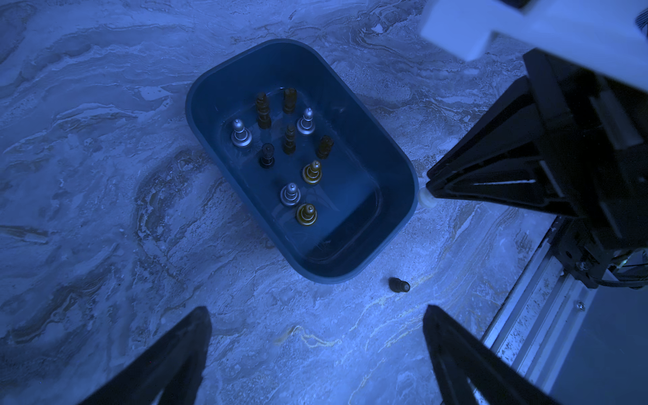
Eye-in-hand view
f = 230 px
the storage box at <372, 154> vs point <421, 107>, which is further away point <421, 107>
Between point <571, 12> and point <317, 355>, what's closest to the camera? point <571, 12>
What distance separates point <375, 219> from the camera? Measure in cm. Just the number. 28.6
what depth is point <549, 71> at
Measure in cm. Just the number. 10.8
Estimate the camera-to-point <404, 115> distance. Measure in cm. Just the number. 34.1
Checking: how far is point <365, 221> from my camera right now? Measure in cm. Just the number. 28.5
